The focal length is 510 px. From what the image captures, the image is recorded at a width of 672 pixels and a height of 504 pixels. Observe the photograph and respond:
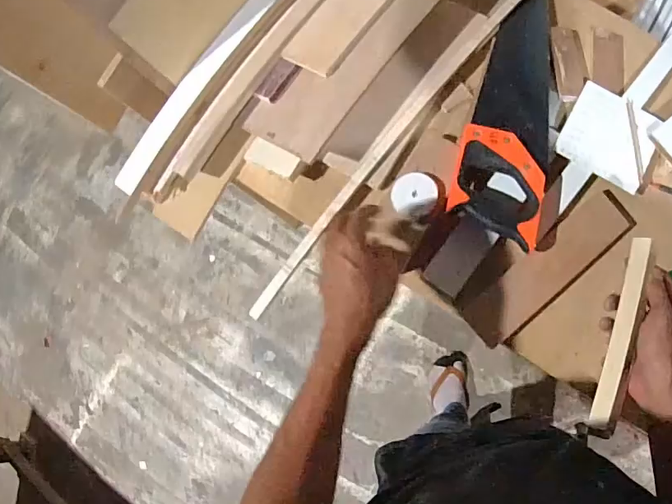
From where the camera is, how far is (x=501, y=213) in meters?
0.604

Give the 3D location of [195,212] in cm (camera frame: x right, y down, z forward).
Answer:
(-20.8, -6.0, 72.4)

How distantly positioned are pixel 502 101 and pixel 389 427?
105.9 centimetres

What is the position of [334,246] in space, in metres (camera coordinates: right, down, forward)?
(-0.001, -0.005, 0.513)

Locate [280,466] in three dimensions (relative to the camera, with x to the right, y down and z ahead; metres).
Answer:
(-0.053, 0.181, 0.409)

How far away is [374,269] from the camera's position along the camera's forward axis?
501 mm

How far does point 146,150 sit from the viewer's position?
2.308 ft

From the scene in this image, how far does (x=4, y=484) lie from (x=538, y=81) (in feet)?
7.833

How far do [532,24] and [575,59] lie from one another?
0.081m

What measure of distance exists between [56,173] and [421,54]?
74.04 inches

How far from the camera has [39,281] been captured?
75.95 inches

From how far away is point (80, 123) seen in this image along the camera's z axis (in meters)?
1.984

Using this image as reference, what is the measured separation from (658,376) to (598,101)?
0.407 m

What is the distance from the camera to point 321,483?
0.419 metres

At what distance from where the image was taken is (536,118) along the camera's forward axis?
1.980ft

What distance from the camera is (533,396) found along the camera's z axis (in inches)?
50.67

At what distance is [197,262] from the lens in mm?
1704
